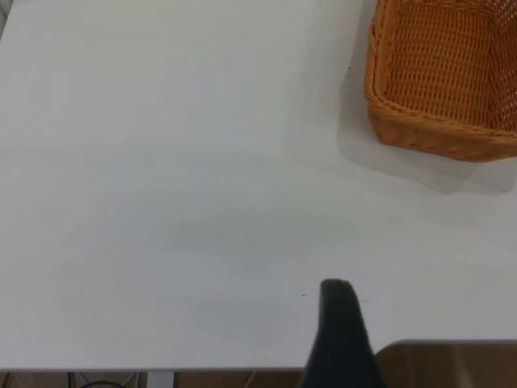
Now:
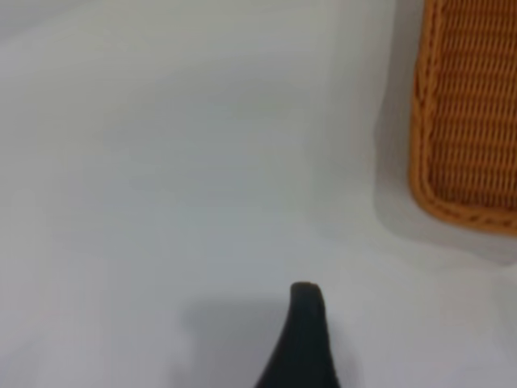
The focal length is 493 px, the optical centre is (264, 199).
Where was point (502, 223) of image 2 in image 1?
[437, 120]
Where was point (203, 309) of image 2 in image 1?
[179, 209]
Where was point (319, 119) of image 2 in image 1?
[294, 76]
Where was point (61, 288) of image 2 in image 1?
[52, 183]
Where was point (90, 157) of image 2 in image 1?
[95, 86]
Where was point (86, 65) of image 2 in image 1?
[103, 22]
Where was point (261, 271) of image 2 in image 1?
[235, 183]
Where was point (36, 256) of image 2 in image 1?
[33, 156]
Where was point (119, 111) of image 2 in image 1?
[126, 57]
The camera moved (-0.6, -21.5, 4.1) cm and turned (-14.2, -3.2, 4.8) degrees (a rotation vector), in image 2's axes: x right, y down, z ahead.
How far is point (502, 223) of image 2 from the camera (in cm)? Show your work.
In image 1: (437, 120)
Lens distortion: small
Without the rotation = (437, 120) rotated by (14.2, 3.2, -4.8) degrees = (471, -34)
Parallax in y = -34 − 223 = -257 px
Pixels from centre = -34 − 199 = -233 px
Depth = (focal length × move down − pixels from centre × move ahead) / parallax = (493 × (-21.5) − (-233) × 4.1) / (-257) = (-10599.5 − (-955.3)) / (-257) = -9644.2 / (-257) = 37.5 cm
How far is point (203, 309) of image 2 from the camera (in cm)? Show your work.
In image 1: (179, 209)
Lens distortion: small
Without the rotation = (179, 209) rotated by (14.2, 3.2, -4.8) degrees = (201, 92)
Parallax in y = 92 − 309 = -217 px
Pixels from centre = 92 − 199 = -107 px
Depth = (focal length × move down − pixels from centre × move ahead) / parallax = (493 × (-21.5) − (-107) × 4.1) / (-217) = (-10599.5 − (-438.7)) / (-217) = -10160.8 / (-217) = 46.8 cm
